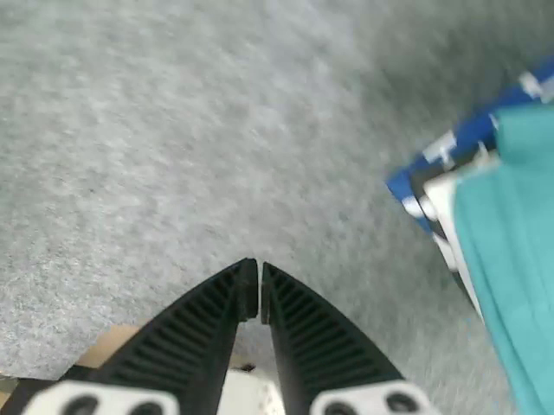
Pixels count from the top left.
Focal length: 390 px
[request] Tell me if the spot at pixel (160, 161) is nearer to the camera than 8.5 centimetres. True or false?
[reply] False.
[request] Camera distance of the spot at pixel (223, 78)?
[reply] 17.8 centimetres.
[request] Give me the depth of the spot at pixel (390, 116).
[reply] 18.3 centimetres.
